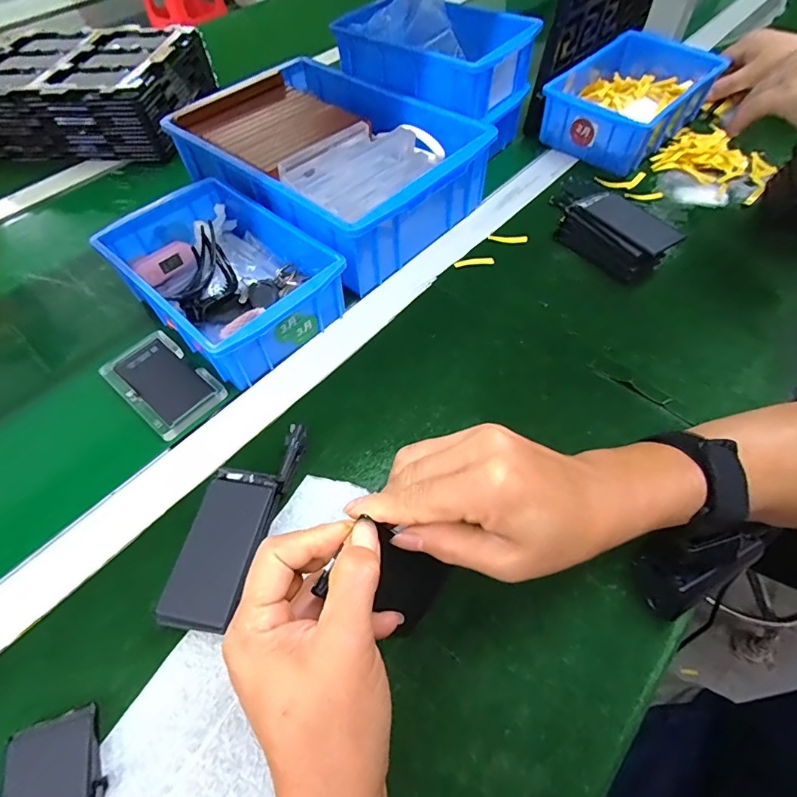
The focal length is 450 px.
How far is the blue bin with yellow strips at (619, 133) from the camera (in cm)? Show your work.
Endpoints: (539, 140), (728, 61)
Actual size ≈ 25.9 cm
Size in pixels = √((728 - 539)² + (140 - 61)²) = 205 px
Depth = focal length × actual size / size in pixels = 450 × 25.9 / 205 = 56.9 cm
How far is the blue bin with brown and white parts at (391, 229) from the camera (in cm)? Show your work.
Endpoints: (162, 122), (496, 139)
Actual size ≈ 36.4 cm
Size in pixels = √((496 - 162)² + (139 - 122)²) = 334 px
Depth = focal length × actual size / size in pixels = 450 × 36.4 / 334 = 49.0 cm
